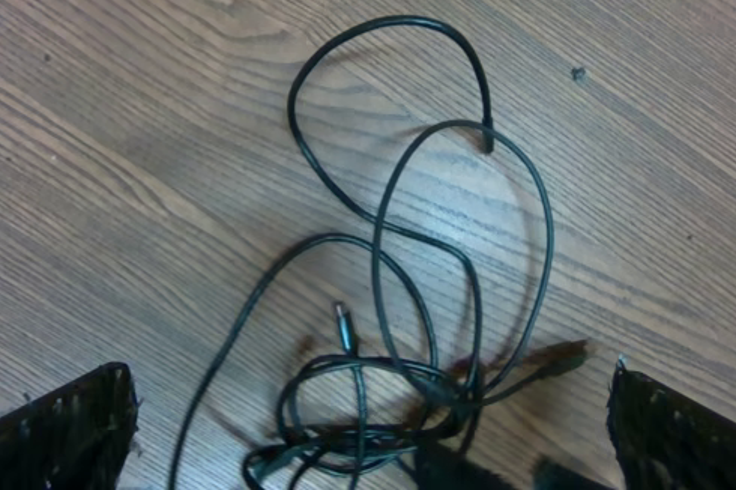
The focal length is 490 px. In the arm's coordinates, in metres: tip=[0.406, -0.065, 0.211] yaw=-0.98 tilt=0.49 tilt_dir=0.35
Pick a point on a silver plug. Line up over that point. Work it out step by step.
Silver plug: pixel (341, 322)
Spot straight below the gripper: (334, 278)
Offset right in the image: about 0.005 m
Offset up in the image: about -0.028 m
Image right, in the arm's axes = (cos(yaw), sin(yaw)) = (cos(-0.98), sin(-0.98)) = (0.557, -0.830)
Image up, in the arm's axes = (-sin(yaw), cos(yaw)) = (0.830, 0.557)
Move = offset right * image right + offset up * image up = 0.005 * (0.557, -0.830) + (-0.028) * (0.830, 0.557) = (-0.020, -0.020) m
Goal = tip + move = (0.406, -0.065) + (-0.020, -0.020) = (0.386, -0.085) m
Distance to move = sqrt((-0.020)^2 + (-0.020)^2) = 0.028 m
Lined up before the move (within 0.02 m)? 0.028 >= 0.02, so no
